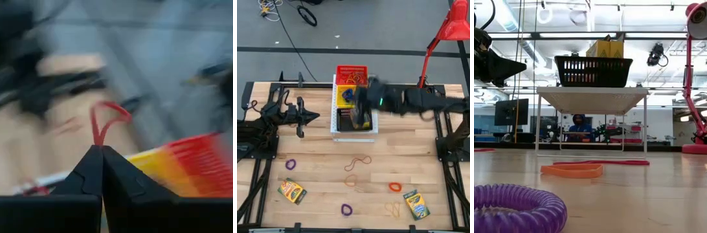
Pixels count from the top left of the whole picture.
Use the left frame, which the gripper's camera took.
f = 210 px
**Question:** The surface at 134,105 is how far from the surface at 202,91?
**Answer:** It comes to 2.048 m.

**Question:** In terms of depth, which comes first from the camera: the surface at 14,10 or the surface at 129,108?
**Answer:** The surface at 14,10 is closer to the camera.

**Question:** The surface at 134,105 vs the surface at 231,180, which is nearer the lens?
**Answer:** It looks like the surface at 231,180 is nearer.

